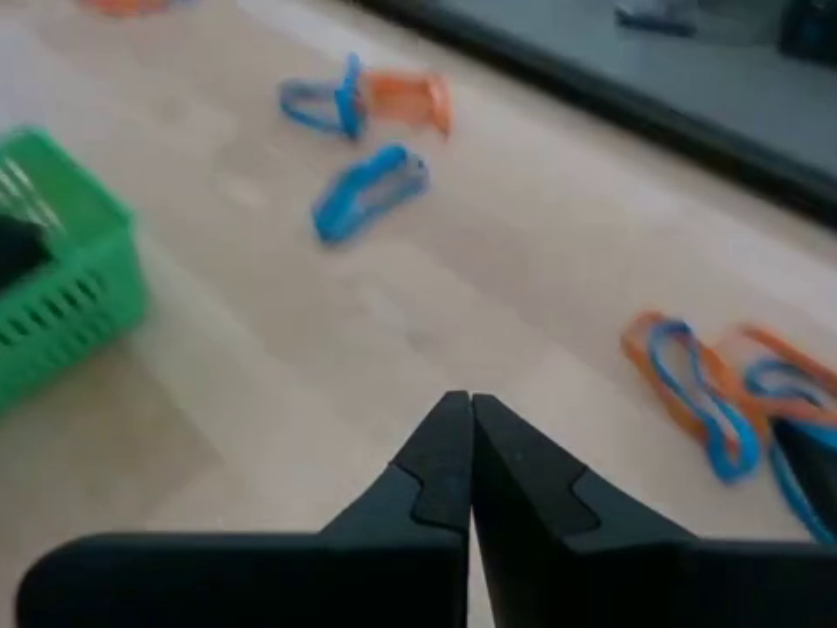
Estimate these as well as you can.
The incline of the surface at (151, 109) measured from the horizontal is 0°.
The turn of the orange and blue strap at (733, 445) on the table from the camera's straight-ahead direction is 10°.
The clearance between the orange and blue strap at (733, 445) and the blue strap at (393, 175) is 15 cm.
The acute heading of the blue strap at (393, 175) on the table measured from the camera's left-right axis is 45°.
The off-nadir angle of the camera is 38°.
